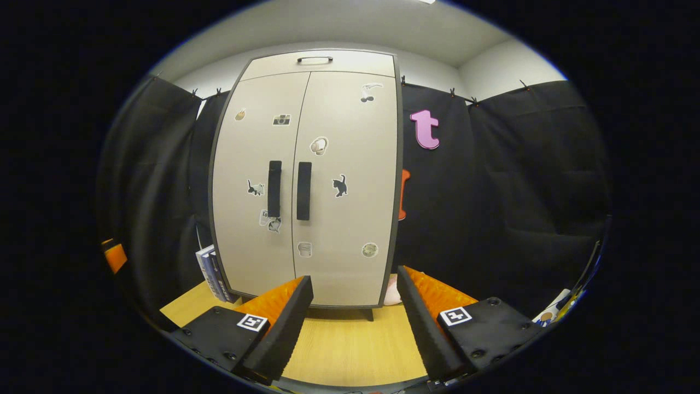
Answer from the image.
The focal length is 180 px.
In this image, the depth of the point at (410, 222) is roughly 100.4 centimetres.
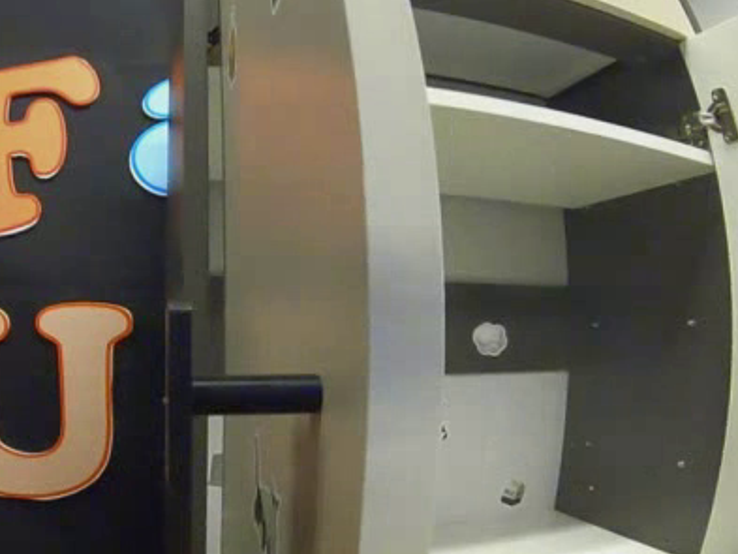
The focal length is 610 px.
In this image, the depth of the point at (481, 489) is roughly 73.2 centimetres.
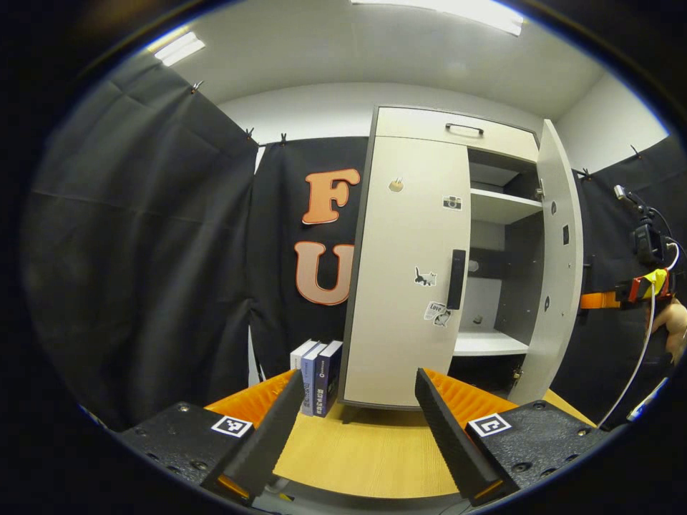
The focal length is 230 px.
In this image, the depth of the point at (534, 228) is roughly 49.3 centimetres.
